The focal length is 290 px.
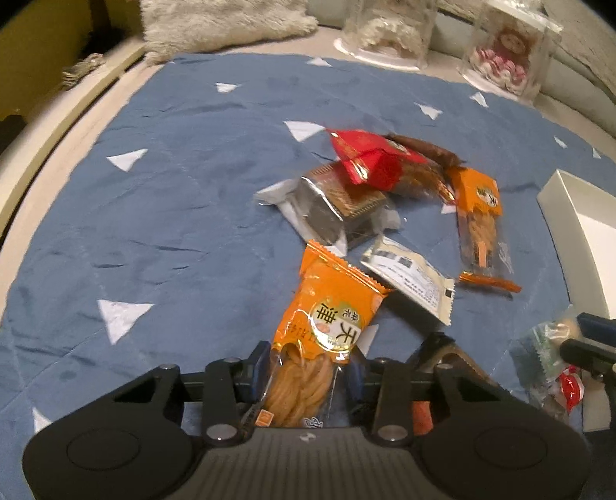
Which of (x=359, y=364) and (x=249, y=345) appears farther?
(x=249, y=345)

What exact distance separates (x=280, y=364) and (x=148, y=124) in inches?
11.37

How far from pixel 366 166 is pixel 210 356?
15.8cm

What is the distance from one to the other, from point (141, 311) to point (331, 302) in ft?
0.41

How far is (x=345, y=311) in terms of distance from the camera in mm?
141

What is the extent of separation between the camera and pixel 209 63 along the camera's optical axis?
0.35m

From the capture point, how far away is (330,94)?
324 millimetres

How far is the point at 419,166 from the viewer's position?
22.9 cm

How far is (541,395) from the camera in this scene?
150mm

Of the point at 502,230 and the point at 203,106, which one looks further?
the point at 203,106

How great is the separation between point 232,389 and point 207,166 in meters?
0.21

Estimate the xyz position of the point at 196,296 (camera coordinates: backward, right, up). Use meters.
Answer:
(-0.177, -0.072, -0.029)

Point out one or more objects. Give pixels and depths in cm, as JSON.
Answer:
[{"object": "blue quilted mat", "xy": [172, 215], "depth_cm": 20.7}, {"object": "crinkly orange twisted-snack packet", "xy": [325, 327], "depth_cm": 13.5}]

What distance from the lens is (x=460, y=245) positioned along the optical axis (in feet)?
0.75

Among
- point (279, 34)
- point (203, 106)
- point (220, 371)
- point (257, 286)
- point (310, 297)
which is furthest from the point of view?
point (279, 34)

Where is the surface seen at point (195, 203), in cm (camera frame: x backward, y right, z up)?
(-21.5, -8.8, 3.8)

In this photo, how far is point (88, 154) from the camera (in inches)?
9.35

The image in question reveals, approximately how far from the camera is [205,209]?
0.699 ft
